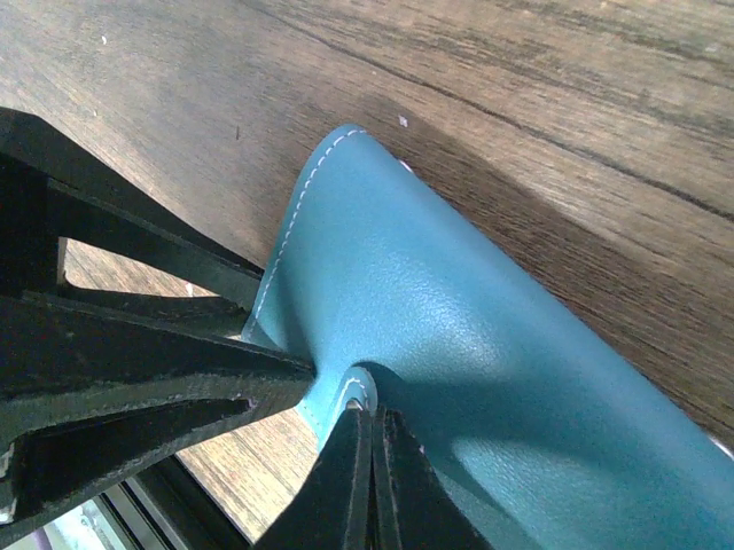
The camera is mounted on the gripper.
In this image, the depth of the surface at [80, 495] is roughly 95 millimetres.
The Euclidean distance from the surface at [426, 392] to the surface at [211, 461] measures 133 millimetres.
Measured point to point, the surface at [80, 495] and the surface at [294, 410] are 64 millimetres apart.
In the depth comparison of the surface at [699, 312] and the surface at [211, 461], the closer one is the surface at [699, 312].
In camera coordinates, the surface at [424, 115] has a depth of 101 millimetres.
